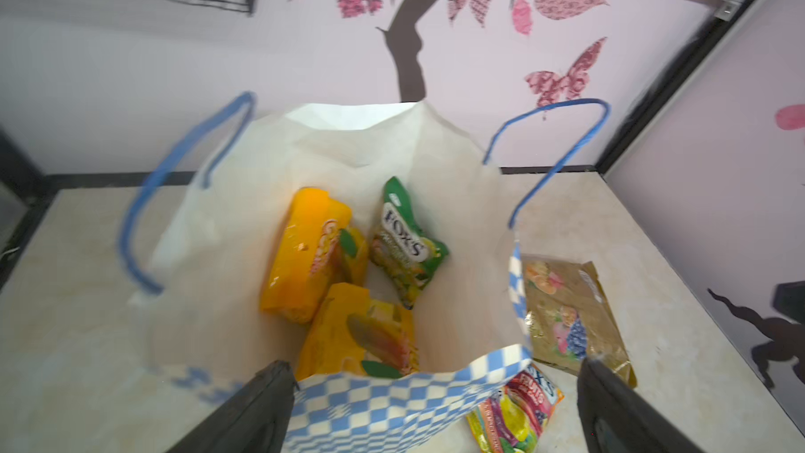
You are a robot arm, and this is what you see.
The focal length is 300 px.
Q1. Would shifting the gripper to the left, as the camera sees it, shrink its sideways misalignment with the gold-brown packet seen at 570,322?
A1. no

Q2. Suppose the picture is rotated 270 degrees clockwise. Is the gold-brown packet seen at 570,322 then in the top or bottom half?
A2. top

